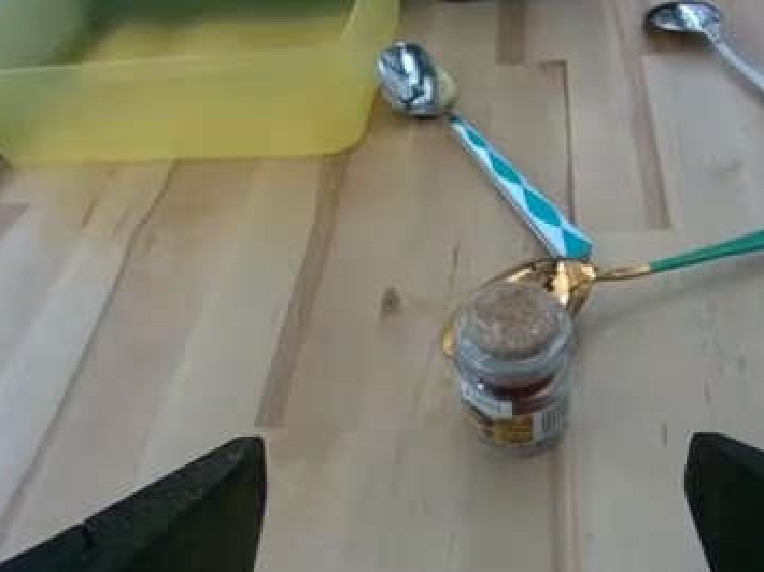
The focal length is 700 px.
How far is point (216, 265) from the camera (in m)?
0.348
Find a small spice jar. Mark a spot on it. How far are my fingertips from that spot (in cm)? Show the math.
Where the fingertips would meet: pixel (479, 463), depth: about 11.0 cm
Small spice jar: pixel (517, 321), depth: about 22.2 cm
Ahead = object depth - fingertip depth = 22.2 - 11.0 = 11.2 cm
Right of the fingertips: about 2.2 cm
Down from the fingertips: about -2.6 cm
Distance = sqrt(ahead^2 + right^2 + down^2) = sqrt(11.2^2 + 2.2^2 + (-2.6)^2) = 11.7 cm
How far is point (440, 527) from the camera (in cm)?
24.4
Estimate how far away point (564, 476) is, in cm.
25.0
